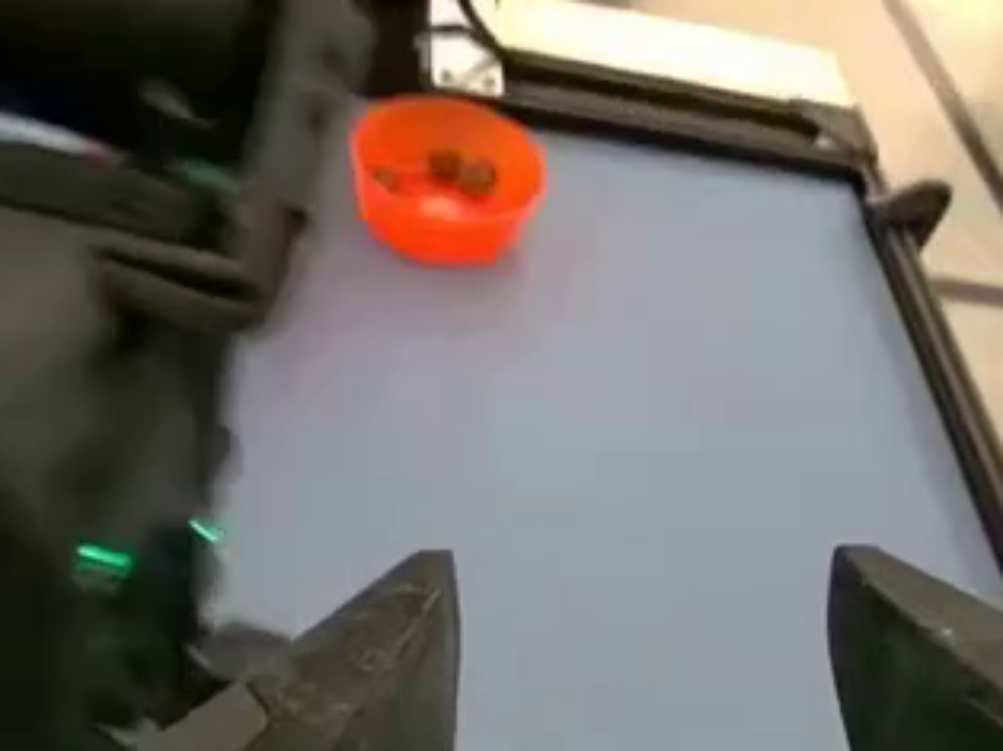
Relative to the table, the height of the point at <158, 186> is 29.3 cm.
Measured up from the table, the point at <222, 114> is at 29.9 cm.
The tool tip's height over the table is 32.2 cm.
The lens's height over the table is 41.3 cm.
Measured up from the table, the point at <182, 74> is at 30.4 cm.
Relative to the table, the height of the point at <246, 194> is 29.5 cm.
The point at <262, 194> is 29.5 cm above the table.
